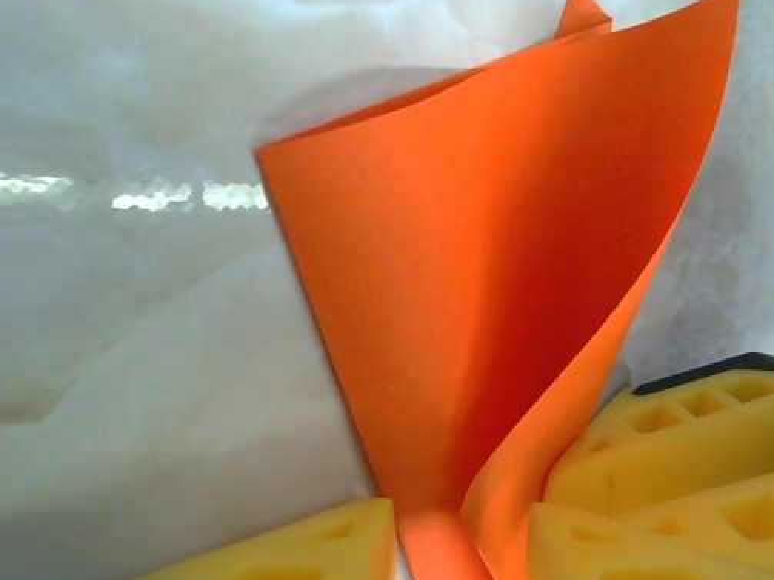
Question: How much farther forward along the tool axis is the orange paper at 483,288 than the fingertips?
Answer: ~0.021 metres

Question: Within 0.016 metres, is the end effector aimed at the orange paper at 483,288?
Answer: no

